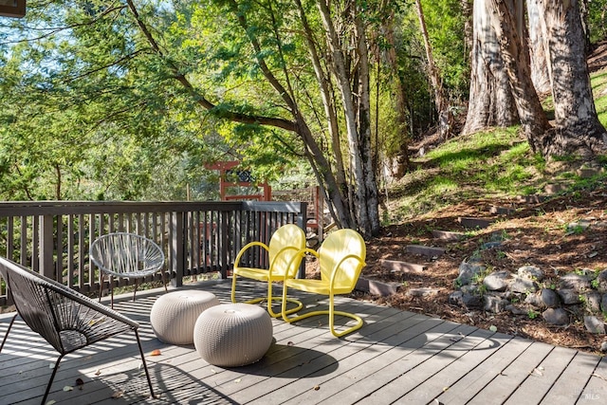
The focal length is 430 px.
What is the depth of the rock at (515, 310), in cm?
370.7
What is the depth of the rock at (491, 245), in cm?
475.0
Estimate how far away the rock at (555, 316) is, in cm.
349.2
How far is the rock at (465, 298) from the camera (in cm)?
402.7
